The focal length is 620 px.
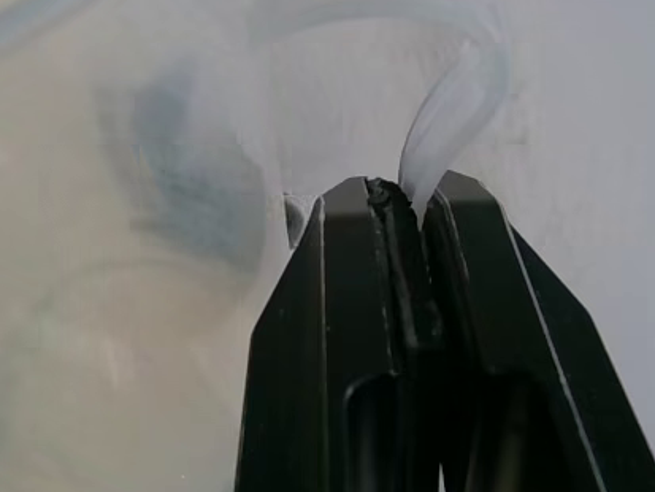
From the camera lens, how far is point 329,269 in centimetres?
6.3

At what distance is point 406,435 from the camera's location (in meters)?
0.066

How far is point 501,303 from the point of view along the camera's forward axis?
0.199ft

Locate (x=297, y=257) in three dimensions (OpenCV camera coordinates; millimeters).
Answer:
(-3, 1, 67)

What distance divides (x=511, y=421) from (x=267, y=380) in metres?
0.024

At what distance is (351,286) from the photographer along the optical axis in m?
0.062

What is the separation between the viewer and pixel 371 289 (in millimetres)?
62

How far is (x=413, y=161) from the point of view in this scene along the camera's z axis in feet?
0.255

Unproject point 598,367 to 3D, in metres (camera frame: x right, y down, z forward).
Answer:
(0.025, 0.011, 0.057)

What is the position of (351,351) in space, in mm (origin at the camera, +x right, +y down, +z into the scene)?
(2, 10, 59)

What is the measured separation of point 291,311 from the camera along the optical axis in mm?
61

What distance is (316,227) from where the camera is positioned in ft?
0.225

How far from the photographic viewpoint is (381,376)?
0.195ft
